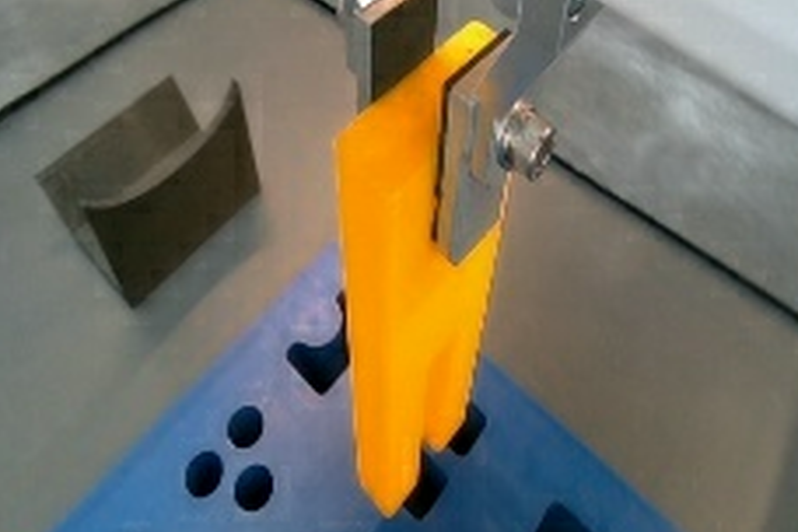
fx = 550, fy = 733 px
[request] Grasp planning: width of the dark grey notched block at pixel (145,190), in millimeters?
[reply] 141 mm
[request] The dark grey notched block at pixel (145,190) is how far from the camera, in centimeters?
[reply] 35.1 cm
